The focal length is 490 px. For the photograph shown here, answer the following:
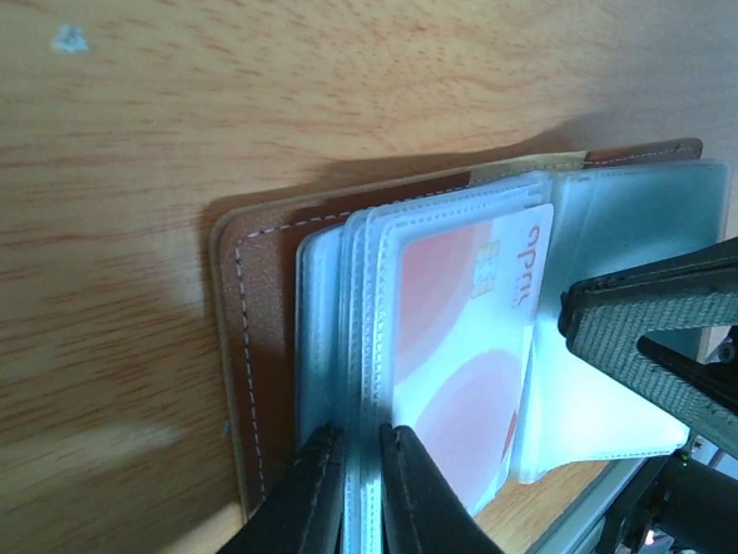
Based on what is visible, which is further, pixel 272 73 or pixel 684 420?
pixel 684 420

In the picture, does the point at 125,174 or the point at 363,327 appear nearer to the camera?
the point at 125,174

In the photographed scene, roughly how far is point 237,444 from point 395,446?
0.090 feet

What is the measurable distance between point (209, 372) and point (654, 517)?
1.357 feet

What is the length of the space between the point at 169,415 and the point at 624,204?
11.7cm

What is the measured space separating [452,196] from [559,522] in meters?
0.25

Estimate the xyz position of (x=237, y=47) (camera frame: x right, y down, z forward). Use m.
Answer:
(-0.018, -0.031, 0.066)

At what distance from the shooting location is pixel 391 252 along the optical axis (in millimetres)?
78

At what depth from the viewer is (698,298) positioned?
0.353 ft

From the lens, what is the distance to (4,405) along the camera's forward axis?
5.9 cm

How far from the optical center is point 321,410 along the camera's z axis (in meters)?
0.09

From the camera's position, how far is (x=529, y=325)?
12.4 centimetres

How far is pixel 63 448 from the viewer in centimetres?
6.5

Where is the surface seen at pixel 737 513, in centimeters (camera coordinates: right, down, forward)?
(25.7, 16.5, 34.4)

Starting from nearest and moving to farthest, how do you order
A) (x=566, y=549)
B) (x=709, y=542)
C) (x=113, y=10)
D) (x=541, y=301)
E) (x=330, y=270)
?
(x=113, y=10) → (x=330, y=270) → (x=541, y=301) → (x=566, y=549) → (x=709, y=542)

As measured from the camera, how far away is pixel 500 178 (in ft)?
0.37

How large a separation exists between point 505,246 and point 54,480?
0.290ft

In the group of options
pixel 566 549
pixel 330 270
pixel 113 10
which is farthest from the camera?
pixel 566 549

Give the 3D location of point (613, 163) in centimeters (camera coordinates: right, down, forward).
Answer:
(6.3, -2.9, 12.6)

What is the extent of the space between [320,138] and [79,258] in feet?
0.13

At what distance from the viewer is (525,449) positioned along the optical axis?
0.14 metres

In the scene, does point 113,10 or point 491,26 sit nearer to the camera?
point 113,10

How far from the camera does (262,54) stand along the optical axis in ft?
0.23
